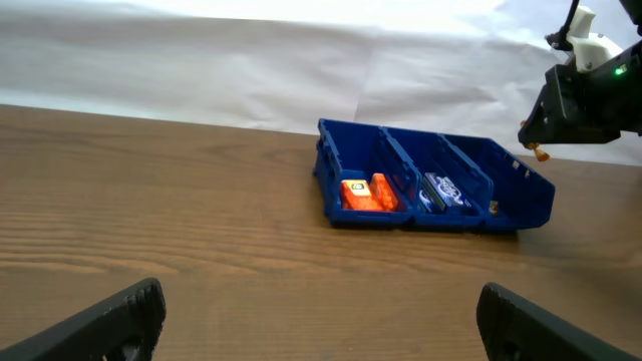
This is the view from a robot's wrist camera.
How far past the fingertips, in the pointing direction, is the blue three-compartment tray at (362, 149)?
Roughly 415mm ahead of the tips.
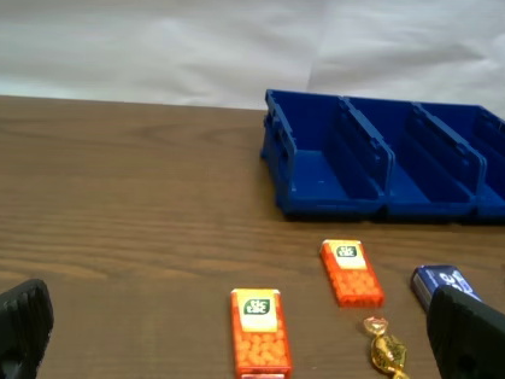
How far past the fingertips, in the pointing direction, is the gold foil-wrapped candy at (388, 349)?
Roughly 120mm ahead of the tips.
